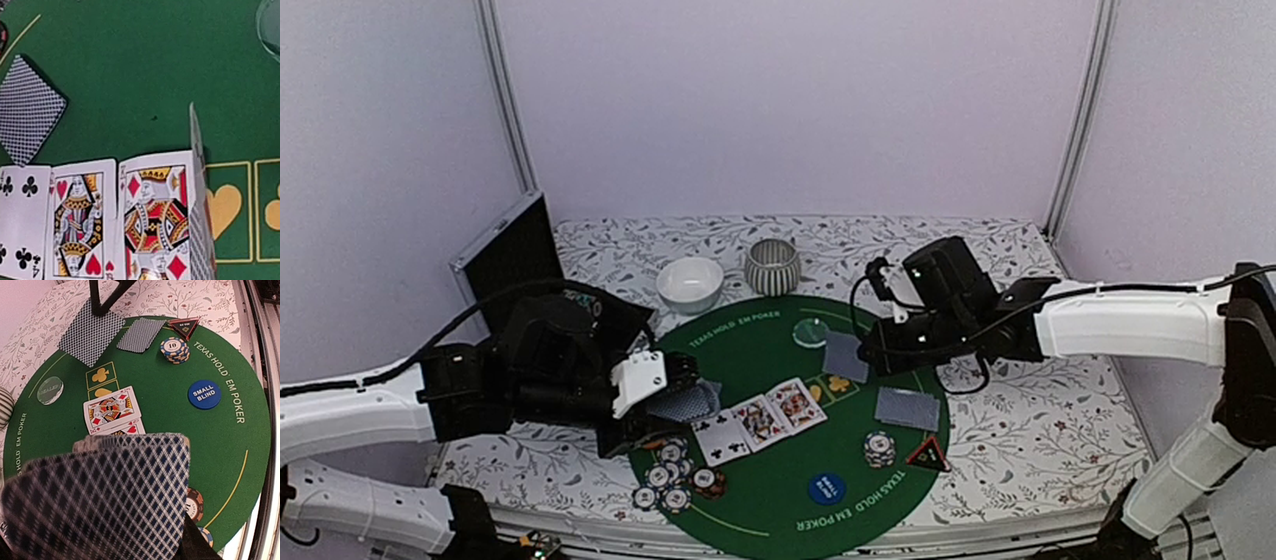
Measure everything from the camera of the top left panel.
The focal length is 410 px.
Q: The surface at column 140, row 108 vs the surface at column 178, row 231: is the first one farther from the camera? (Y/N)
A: Y
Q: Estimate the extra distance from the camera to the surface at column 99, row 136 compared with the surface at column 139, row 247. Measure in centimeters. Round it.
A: 4 centimeters
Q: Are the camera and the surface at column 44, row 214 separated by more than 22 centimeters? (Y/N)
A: Y
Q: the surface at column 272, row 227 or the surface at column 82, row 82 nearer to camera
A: the surface at column 272, row 227
